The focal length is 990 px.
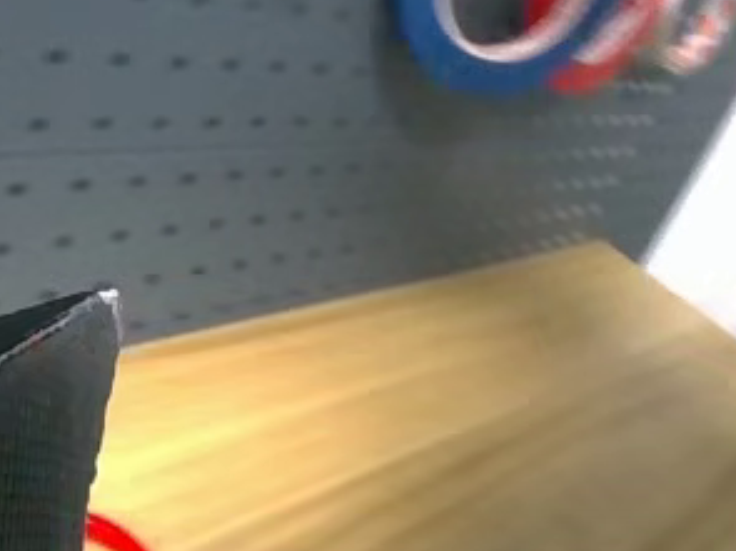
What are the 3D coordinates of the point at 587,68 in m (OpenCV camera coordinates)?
(0.109, -0.105, 0.490)

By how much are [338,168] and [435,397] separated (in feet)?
0.399

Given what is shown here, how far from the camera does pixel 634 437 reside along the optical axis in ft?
1.724

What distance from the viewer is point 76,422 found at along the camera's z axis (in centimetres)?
9.1

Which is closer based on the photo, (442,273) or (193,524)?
(193,524)

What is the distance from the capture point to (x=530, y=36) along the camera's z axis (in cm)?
42.8

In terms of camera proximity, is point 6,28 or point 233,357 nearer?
point 6,28

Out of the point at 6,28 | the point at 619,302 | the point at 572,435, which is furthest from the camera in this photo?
the point at 619,302

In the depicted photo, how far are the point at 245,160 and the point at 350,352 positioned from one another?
0.407ft

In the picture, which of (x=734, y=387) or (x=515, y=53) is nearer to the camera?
(x=515, y=53)

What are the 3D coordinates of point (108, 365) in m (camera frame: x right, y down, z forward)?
(-0.027, 0.009, 0.100)

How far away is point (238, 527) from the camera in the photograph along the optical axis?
14.14 inches

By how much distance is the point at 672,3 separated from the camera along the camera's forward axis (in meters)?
0.538

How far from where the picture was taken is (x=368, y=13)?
1.300 feet

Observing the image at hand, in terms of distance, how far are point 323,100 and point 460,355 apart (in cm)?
17.3

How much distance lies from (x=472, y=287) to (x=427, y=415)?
0.142m

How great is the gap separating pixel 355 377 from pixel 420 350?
5.6 centimetres

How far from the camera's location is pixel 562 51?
0.434 metres

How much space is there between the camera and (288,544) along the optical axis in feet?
1.185

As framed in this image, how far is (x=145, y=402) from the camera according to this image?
39.3cm

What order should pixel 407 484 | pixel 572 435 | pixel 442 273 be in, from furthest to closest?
pixel 442 273 → pixel 572 435 → pixel 407 484

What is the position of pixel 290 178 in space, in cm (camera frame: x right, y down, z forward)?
(-3.5, -4.3, 42.8)

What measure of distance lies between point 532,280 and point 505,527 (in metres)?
0.242
